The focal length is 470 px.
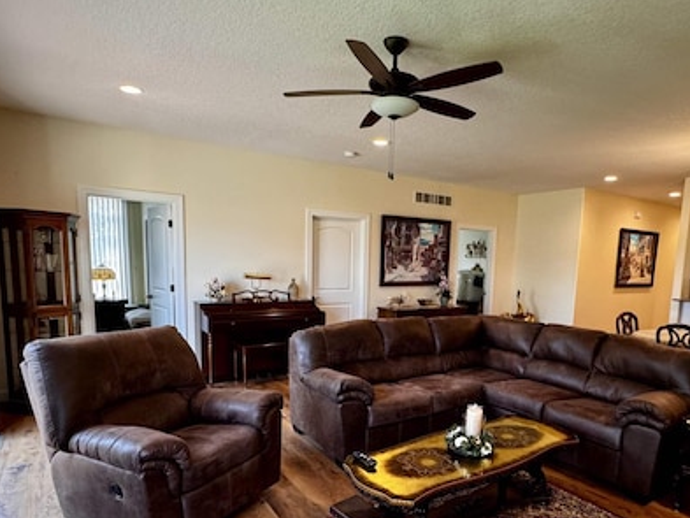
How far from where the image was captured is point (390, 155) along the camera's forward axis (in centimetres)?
555

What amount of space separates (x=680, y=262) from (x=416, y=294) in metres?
3.55

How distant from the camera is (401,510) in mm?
2016

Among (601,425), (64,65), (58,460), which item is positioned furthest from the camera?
(64,65)

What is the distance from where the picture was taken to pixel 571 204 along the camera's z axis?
7002 millimetres

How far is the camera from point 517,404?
341 cm

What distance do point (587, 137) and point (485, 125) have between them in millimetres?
1039

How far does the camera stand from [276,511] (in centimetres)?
255

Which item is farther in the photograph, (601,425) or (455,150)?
(455,150)

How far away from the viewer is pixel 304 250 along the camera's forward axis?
6.02 meters

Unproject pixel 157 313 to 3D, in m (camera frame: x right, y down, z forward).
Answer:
(-2.27, 0.71, 5.91)

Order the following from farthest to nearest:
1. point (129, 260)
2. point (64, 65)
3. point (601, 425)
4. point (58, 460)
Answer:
point (129, 260), point (64, 65), point (601, 425), point (58, 460)

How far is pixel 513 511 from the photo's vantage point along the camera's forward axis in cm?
248

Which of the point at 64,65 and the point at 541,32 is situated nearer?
the point at 541,32

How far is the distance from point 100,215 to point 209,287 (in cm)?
279

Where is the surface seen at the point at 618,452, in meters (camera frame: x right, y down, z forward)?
(1.75, 1.23, 2.68)

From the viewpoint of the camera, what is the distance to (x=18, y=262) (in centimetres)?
422

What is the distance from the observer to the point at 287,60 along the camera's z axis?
10.3 feet

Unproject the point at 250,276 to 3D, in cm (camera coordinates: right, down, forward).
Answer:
(-107, 24, 556)

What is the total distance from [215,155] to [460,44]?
339 centimetres

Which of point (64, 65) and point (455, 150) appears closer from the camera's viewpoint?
point (64, 65)

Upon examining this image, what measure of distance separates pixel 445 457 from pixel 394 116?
1.94m

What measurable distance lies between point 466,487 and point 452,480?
93 mm
